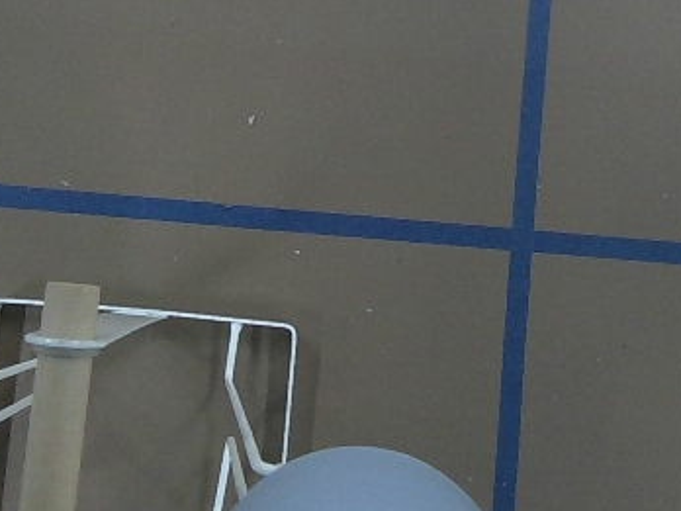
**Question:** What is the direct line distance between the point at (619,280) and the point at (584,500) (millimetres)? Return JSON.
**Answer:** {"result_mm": 100}

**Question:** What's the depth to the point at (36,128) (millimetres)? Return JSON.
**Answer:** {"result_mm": 402}

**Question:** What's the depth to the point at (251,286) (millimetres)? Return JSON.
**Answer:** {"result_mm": 406}

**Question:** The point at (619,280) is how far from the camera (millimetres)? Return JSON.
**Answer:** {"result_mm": 418}

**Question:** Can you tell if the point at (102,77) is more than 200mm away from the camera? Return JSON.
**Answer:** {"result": true}

